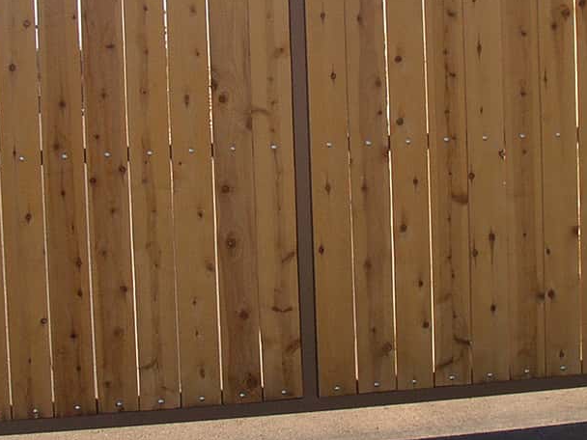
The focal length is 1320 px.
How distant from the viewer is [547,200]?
615 centimetres

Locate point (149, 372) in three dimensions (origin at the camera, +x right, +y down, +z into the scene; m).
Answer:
(-0.64, 0.67, 5.84)

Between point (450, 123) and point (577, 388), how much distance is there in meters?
1.65

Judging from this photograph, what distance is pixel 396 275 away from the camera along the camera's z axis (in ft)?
19.8

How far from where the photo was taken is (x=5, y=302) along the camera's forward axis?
573 cm

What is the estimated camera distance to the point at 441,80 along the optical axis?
6.01m

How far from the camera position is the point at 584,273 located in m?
6.23

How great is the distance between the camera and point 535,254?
617 centimetres

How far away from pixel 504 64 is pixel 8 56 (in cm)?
223

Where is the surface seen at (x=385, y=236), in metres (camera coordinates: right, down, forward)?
(0.42, 0.08, 6.00)

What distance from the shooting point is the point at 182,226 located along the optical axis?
19.2 ft

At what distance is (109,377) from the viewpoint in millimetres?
5814

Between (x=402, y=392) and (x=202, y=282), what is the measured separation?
41.6 inches

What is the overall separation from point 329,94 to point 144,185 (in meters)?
0.92

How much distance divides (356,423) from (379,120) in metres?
1.60

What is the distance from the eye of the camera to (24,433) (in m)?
5.82

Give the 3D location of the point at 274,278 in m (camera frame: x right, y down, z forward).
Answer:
(-0.08, 0.26, 5.91)

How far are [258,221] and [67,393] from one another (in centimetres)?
112
